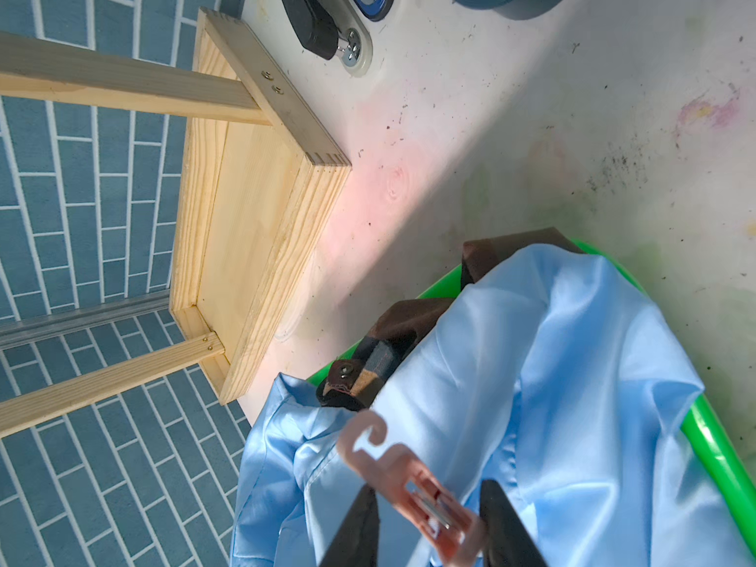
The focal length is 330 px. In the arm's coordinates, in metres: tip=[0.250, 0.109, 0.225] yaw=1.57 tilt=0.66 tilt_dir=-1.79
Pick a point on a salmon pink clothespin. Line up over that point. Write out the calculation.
Salmon pink clothespin: at (458, 538)
Going straight down, the gripper lands at: (594, 300)
Gap right in the image ~ 0.015 m (as if seen from straight overhead; perspective puts the point's pixel left of the landing spot)
Gap up in the image ~ 0.001 m
Image right, in the arm's axes = (cos(yaw), sin(yaw)) = (cos(1.57), sin(1.57)) = (0.001, 1.000)
Image up, in the arm's axes = (-sin(yaw), cos(yaw)) = (-1.000, 0.001)
Move = gap right * image right + gap up * image up = 0.015 * (0.001, 1.000) + 0.001 * (-1.000, 0.001) = (-0.001, 0.015) m
Target = tip + move = (0.250, 0.109) + (-0.001, 0.015) = (0.249, 0.124) m
Length of the move = sqrt((-0.001)**2 + 0.015**2) = 0.015 m
Already lined up (within 0.02 m)? 0.015 < 0.02, so yes
